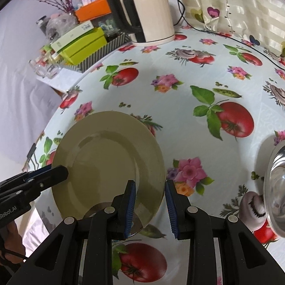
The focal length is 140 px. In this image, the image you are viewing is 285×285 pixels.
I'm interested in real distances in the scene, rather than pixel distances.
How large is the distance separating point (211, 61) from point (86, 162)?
0.322 m

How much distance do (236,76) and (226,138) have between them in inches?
6.14

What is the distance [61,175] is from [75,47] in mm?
409

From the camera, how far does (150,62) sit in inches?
11.14

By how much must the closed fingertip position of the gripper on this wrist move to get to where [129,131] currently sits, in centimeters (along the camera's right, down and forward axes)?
(-2.0, -5.5, 1.5)

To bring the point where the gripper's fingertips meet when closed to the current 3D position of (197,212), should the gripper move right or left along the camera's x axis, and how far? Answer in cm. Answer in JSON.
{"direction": "right", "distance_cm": 2.7}

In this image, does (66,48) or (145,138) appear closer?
(145,138)

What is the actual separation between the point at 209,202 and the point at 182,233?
0.097m

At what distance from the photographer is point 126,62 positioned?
311 millimetres

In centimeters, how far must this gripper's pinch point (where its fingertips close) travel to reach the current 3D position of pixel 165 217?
5.5

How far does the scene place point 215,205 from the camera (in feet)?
0.436

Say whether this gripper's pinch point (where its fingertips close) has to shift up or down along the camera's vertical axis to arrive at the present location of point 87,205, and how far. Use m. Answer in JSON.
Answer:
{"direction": "down", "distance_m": 0.032}

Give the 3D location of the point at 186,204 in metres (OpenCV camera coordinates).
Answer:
(0.030, 0.043, 0.084)

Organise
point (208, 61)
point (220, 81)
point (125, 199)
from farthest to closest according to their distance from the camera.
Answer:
point (208, 61)
point (220, 81)
point (125, 199)

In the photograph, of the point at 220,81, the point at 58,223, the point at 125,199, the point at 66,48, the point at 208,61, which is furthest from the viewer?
the point at 66,48

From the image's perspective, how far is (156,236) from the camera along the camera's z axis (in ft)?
0.447

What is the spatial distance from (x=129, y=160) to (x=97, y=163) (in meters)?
0.042

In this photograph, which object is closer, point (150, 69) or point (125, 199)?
point (125, 199)

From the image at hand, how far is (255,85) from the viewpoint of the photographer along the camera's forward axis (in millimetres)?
183

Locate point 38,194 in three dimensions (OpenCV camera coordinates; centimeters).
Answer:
(-11.4, 5.4, 10.6)

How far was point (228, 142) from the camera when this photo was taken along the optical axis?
159mm

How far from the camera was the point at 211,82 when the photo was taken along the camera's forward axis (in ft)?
0.689

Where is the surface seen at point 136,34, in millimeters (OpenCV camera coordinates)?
(-22, -314, 299)

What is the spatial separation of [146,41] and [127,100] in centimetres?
23.2

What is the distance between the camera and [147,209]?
0.374 feet

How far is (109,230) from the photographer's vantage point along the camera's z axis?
0.063 m

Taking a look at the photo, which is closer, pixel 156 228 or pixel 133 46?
pixel 156 228
